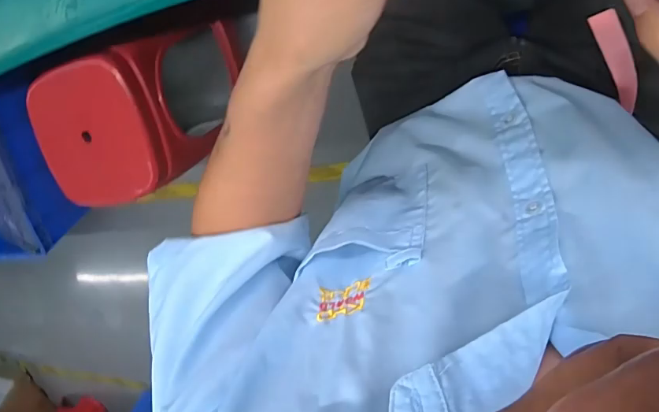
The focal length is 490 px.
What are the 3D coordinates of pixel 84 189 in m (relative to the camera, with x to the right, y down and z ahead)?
(-0.457, -0.024, 0.822)

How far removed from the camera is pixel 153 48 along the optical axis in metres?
0.77

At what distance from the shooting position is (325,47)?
21.0 cm

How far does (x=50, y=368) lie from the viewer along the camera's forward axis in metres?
2.01

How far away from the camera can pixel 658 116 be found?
1.532ft

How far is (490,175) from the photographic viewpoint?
1.154 feet

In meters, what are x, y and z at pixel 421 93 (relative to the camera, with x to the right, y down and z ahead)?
(0.098, -0.120, 0.501)

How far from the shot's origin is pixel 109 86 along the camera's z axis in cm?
69.7

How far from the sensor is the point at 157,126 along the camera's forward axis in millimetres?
755

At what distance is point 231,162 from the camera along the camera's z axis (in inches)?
11.88

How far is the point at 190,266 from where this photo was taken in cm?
34.5

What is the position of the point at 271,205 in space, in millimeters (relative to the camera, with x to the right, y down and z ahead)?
(-42, 0, 350)
